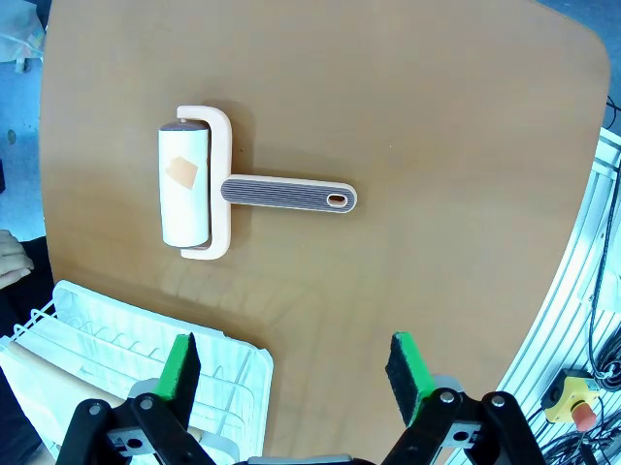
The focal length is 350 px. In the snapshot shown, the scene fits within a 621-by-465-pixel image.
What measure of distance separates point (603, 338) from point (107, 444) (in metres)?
0.520

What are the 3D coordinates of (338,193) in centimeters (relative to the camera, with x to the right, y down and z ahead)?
(2.2, -3.7, 28.5)

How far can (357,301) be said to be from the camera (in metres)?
0.358

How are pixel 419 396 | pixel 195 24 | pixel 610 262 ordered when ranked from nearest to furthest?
pixel 419 396
pixel 195 24
pixel 610 262

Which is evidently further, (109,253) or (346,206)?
(109,253)

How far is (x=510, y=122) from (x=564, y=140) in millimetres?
62

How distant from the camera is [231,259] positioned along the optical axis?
355mm

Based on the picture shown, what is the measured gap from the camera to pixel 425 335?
36.3 centimetres

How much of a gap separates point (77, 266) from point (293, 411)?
0.354 meters

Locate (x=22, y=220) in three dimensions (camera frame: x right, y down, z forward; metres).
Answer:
(-1.305, -0.081, 1.199)

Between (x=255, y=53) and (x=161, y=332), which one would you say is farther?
(x=161, y=332)

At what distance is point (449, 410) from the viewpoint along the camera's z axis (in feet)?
0.341

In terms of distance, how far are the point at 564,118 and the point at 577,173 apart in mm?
57

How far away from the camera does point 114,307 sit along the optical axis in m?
0.373

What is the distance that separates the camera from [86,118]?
309mm

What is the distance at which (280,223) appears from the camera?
1.088 ft

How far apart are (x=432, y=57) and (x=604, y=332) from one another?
0.402 meters

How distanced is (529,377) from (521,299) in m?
0.143

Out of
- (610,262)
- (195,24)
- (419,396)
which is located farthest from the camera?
(610,262)

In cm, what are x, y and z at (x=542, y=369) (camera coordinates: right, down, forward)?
(30.5, 17.3, 36.7)

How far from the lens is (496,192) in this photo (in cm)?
29.2

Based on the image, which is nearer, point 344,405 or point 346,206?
point 346,206

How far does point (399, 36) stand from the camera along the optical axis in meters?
0.252
